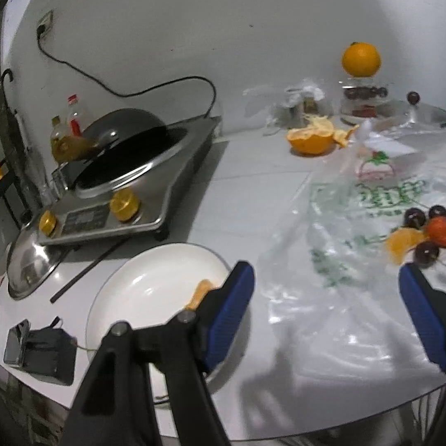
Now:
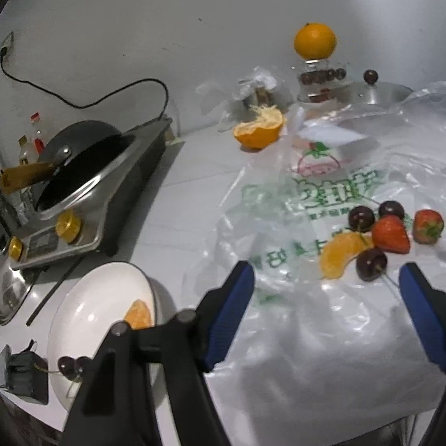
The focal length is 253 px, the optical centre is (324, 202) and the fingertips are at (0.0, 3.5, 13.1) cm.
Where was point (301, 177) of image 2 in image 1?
[359, 181]
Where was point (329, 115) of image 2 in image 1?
[390, 129]
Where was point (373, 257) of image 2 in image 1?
[429, 247]
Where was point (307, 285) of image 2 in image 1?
[375, 269]
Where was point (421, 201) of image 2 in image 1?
out of view
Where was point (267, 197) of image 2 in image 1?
[337, 194]
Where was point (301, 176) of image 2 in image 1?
[359, 181]
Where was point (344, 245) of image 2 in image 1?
[403, 238]
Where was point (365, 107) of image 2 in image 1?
[420, 126]
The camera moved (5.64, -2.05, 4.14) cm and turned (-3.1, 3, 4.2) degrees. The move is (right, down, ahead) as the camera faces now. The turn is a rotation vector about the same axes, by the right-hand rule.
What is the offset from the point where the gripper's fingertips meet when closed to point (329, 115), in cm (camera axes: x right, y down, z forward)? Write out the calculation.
Same point in image 1: (390, 129)
Lens distortion: too large to triangulate
Depth ≈ 26.8 cm
Right of the camera ≈ 0.5 cm
Down from the camera ≈ -9.6 cm
Offset = (right, down, depth) - fingertips = (0.5, -9.6, 26.8) - (0.0, 3.5, 13.1) = (0.5, -13.1, 13.7) cm
Between the fingers? no
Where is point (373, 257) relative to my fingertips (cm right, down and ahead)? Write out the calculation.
Same point in image 1: (429, 247)
Lens distortion: too large to triangulate
Depth ≈ 20.4 cm
Right of the camera ≈ 4.1 cm
Down from the camera ≈ 4.5 cm
Offset = (right, down, depth) - fingertips = (4.1, 4.5, 20.4) - (0.0, 3.5, 13.1) = (4.1, 1.0, 7.3) cm
Between the fingers? no
